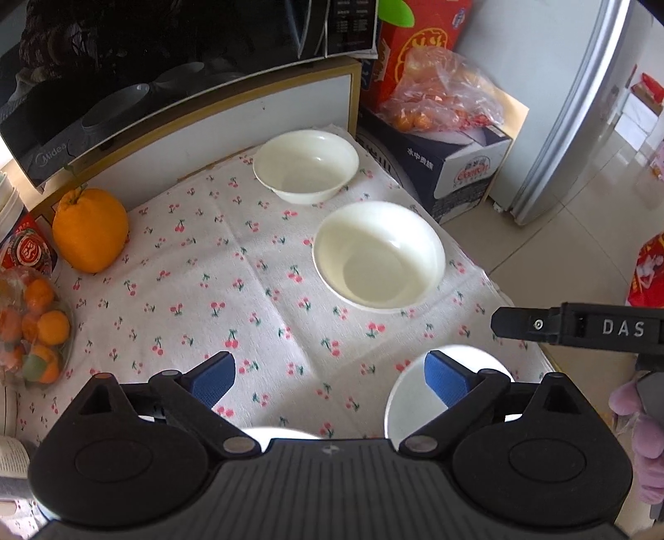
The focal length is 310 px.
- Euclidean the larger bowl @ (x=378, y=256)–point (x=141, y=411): 26.1 cm
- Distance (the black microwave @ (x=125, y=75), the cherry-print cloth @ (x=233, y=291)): 24.9 cm
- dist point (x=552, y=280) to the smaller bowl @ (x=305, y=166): 70.8 cm
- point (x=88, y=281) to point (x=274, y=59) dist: 33.3 cm
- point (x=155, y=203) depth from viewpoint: 34.1 cm
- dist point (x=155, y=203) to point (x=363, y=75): 50.4 cm
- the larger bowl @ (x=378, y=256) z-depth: 30.6 cm
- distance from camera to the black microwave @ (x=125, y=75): 19.5 cm
